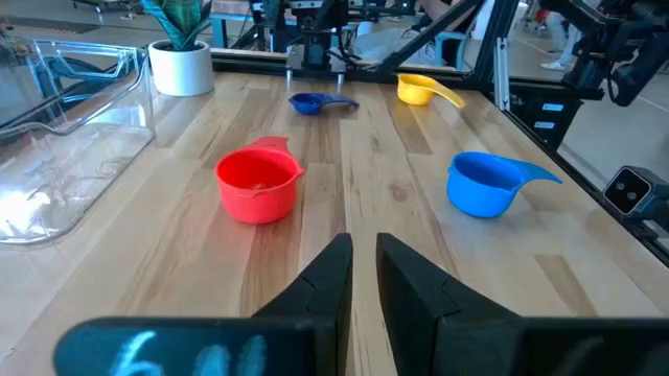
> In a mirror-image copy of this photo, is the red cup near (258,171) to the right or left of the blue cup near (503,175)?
Right
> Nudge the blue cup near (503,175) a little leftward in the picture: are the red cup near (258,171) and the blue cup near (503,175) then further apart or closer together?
Closer together
